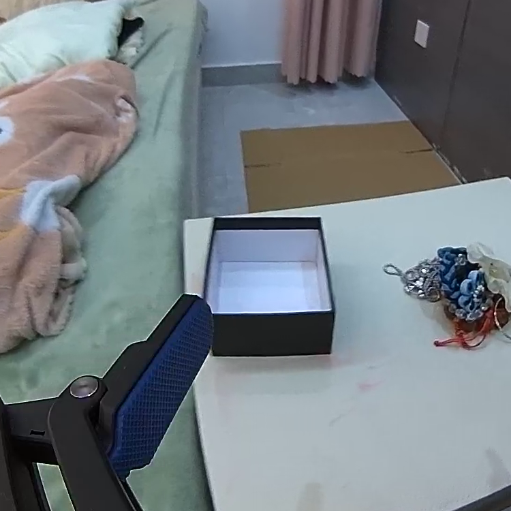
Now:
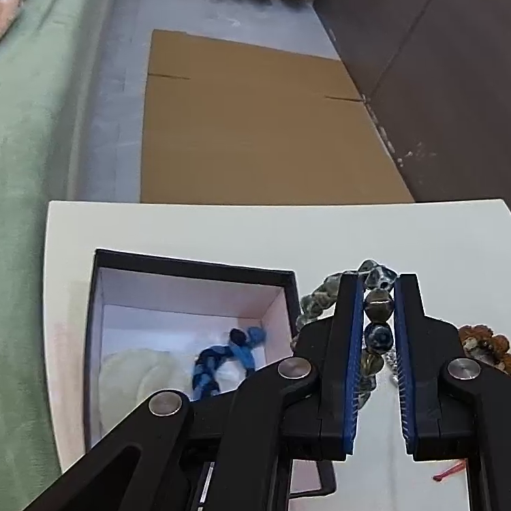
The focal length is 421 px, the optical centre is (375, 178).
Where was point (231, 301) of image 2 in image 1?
[292, 243]
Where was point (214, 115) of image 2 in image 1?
[307, 187]
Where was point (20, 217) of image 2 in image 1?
[167, 231]
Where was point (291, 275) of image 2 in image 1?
[320, 219]
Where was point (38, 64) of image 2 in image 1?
[160, 155]
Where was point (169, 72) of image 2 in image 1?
[263, 162]
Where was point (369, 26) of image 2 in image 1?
[422, 83]
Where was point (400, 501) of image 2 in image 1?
[409, 362]
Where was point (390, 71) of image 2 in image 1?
[448, 116]
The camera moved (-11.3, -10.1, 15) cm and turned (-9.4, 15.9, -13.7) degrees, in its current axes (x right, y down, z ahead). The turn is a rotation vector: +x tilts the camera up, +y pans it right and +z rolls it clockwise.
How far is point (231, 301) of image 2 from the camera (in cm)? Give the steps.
Same point in image 1: (292, 243)
Lens distortion: too large to triangulate
Estimated depth ≈ 21.6 cm
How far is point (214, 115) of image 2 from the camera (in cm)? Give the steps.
Same point in image 1: (307, 187)
Lens distortion: too large to triangulate
Estimated depth ≈ 100.4 cm
